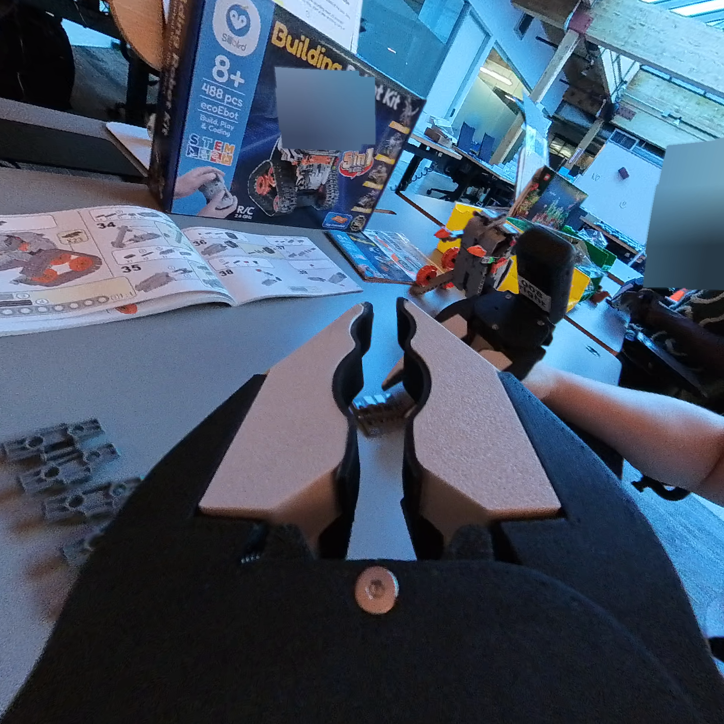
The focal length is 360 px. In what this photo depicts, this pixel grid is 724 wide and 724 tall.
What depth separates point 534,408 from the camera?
0.271ft

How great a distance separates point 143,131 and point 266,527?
2.174 ft

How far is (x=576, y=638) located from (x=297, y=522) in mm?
46

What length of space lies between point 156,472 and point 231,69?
0.407 m

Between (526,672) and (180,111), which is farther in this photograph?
(180,111)

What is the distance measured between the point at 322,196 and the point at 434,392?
498 mm

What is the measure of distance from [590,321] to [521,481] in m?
1.020

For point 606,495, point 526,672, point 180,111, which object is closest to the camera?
point 526,672

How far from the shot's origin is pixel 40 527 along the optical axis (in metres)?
0.178

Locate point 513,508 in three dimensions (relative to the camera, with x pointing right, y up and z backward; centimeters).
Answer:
(2.7, -2.5, -6.4)

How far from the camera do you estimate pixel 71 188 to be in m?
0.365

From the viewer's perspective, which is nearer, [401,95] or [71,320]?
[71,320]

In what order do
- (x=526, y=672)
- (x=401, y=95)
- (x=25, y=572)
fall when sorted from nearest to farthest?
(x=526, y=672) → (x=25, y=572) → (x=401, y=95)

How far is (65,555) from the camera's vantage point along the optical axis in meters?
0.168

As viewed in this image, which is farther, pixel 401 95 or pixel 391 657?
pixel 401 95

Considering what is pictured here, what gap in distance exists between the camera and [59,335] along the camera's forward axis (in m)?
0.249

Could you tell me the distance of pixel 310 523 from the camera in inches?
2.90

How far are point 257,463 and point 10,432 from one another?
0.652 feet

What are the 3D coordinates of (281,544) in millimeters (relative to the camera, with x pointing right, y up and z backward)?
(-12, -29, -62)

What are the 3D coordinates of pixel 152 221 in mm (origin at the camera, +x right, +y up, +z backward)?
(-190, 131, -340)

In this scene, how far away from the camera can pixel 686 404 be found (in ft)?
1.239

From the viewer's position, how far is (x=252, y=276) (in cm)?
37.4

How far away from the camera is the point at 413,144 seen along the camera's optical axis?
2.840 m
